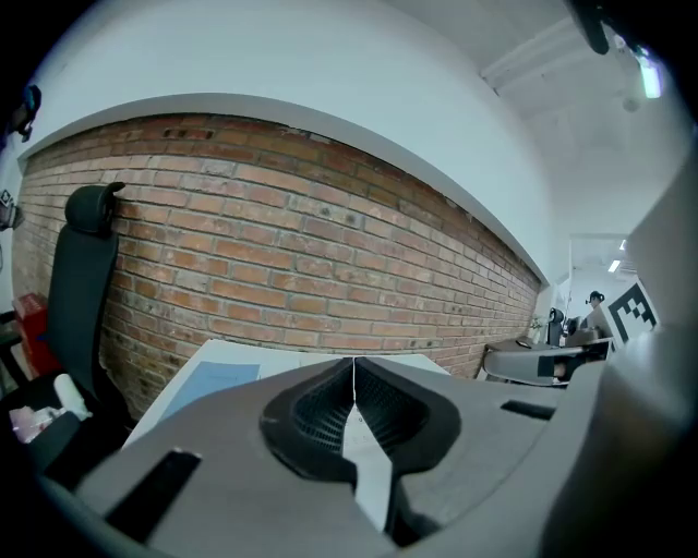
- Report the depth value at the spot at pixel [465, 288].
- 75.4 centimetres
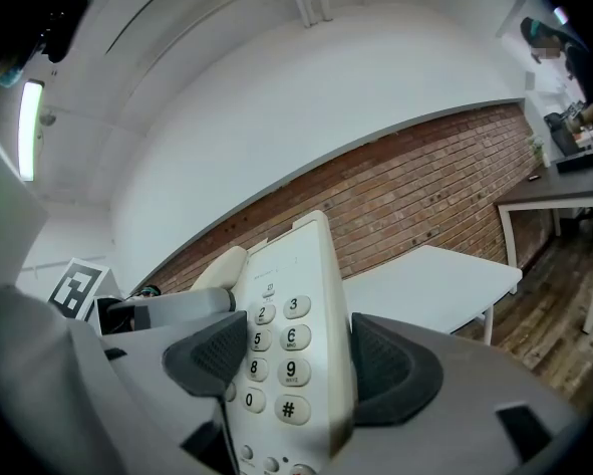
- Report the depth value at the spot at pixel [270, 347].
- 7.9 centimetres
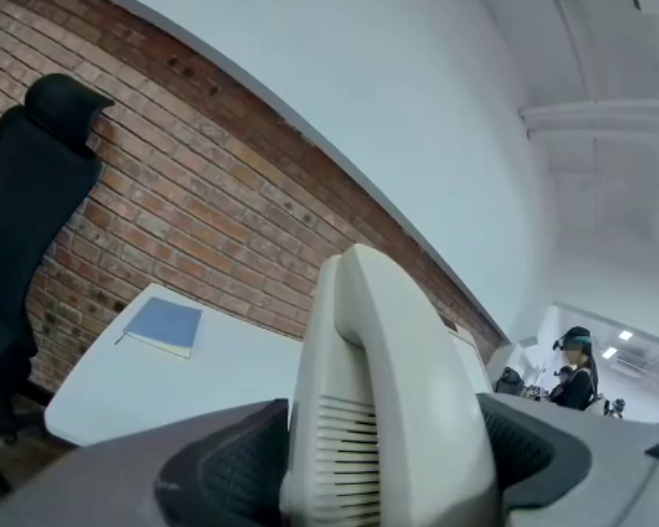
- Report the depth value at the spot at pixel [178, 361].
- 46.5 centimetres
